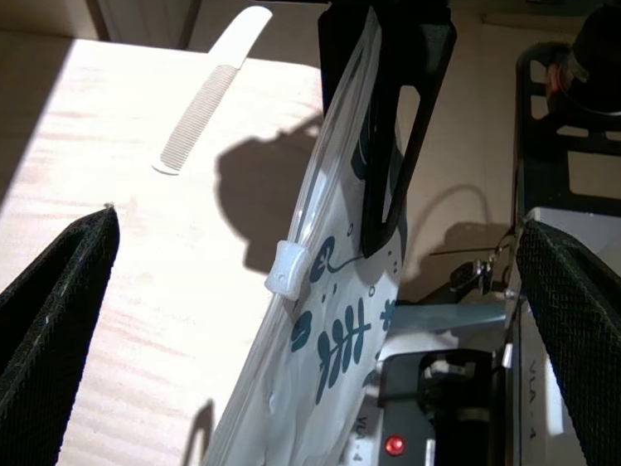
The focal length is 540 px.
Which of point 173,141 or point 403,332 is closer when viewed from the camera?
point 173,141

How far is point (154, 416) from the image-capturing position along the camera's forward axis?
0.283 m

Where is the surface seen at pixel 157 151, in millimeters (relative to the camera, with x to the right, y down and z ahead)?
(-103, -56, 363)

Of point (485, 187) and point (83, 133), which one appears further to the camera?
point (485, 187)

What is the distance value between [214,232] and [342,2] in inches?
8.27

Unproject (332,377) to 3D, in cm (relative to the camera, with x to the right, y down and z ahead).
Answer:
(0.7, 4.6, 17.2)

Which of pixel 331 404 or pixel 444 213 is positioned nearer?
pixel 331 404

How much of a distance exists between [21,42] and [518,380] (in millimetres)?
487

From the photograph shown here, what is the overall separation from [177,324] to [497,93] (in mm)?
1316

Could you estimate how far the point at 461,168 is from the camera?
4.301 ft

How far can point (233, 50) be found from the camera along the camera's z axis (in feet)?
1.328

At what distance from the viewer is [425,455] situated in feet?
2.550

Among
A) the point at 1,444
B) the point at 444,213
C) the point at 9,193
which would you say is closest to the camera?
the point at 1,444

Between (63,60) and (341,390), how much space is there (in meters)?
0.341

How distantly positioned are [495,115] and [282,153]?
1157mm

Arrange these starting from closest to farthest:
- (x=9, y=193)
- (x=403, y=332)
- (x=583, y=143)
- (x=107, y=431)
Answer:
(x=107, y=431) → (x=9, y=193) → (x=583, y=143) → (x=403, y=332)

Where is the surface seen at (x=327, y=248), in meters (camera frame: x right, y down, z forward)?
(0.005, 0.004, 0.141)

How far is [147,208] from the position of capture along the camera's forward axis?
343 millimetres

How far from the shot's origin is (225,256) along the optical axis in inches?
13.01

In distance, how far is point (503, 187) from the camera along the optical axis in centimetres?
128.7

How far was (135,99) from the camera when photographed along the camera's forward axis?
0.383m

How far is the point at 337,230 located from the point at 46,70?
339mm

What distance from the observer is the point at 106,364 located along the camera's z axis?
29.4 centimetres
